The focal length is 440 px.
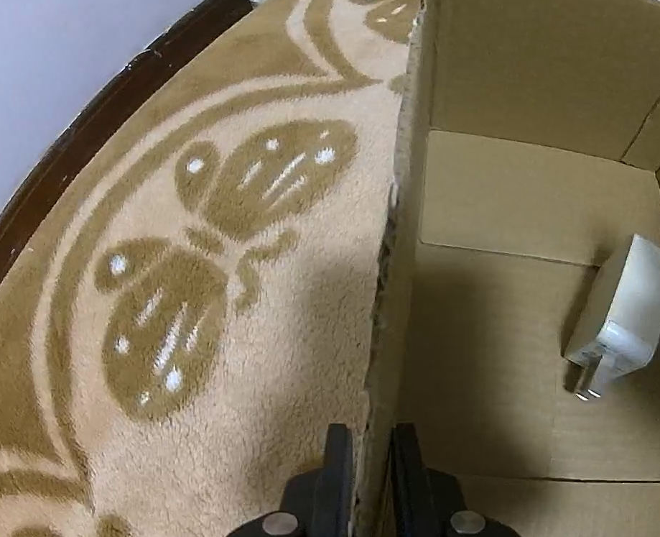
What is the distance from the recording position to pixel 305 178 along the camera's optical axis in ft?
0.806

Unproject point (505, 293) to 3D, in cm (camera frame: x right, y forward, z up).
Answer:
(7.7, 18.4, -1.0)

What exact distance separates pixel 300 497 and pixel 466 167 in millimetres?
178

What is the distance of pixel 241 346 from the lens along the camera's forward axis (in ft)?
0.684

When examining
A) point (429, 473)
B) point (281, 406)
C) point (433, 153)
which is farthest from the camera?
point (433, 153)

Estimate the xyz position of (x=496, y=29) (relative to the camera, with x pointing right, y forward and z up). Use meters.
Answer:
(0.064, 0.154, 0.100)

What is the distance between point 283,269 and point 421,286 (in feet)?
0.233

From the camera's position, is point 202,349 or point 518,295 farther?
point 202,349

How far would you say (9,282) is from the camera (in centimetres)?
26.9

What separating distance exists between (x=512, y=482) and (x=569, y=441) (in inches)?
1.20

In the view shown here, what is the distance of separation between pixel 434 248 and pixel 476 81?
8.1 cm

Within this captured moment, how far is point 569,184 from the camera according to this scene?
20.1cm

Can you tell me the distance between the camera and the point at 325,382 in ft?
0.631

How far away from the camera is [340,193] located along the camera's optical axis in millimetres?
236

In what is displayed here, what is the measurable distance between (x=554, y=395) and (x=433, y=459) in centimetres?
5.9

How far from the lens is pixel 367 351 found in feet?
0.639

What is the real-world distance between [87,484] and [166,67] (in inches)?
44.04

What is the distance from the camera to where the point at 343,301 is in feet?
0.683

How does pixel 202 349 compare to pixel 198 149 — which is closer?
pixel 202 349

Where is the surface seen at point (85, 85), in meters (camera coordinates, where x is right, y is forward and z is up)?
(-0.594, 0.891, 0.456)

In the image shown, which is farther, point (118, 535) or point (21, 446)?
point (21, 446)

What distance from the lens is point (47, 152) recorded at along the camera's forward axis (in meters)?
0.884

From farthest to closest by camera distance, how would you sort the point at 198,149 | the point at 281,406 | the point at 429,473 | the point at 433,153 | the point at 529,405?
the point at 198,149, the point at 433,153, the point at 281,406, the point at 529,405, the point at 429,473
